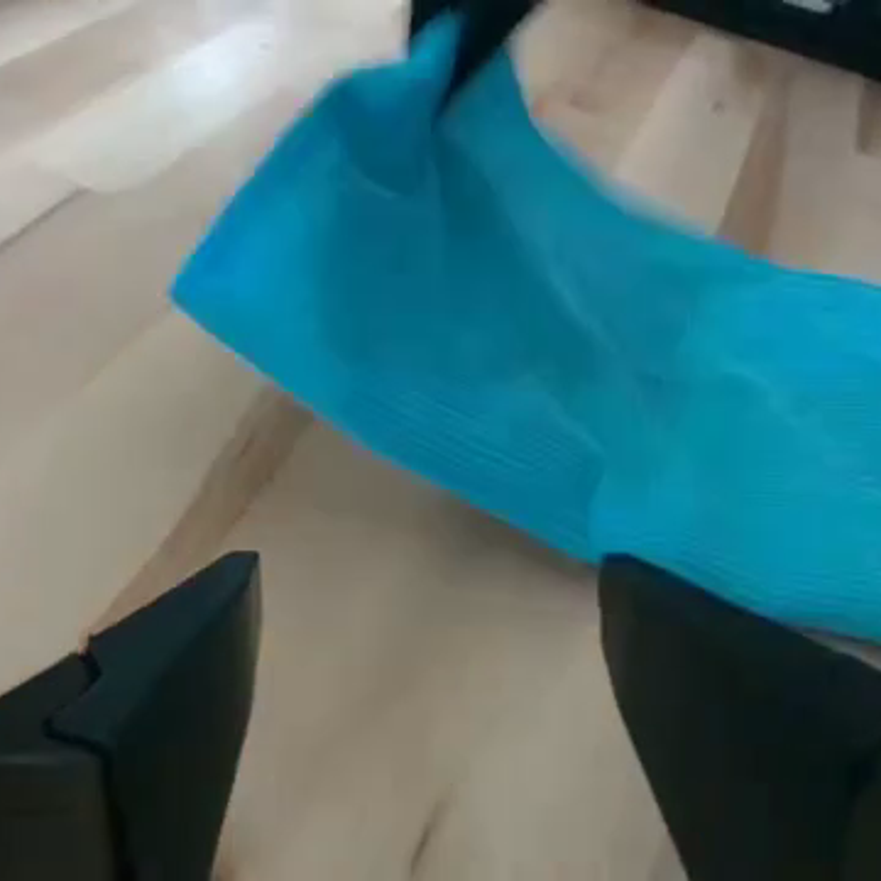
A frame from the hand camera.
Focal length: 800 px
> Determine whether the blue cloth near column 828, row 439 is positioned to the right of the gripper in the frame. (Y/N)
Y.
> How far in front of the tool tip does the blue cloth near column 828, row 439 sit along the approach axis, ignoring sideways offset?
0.109 m.
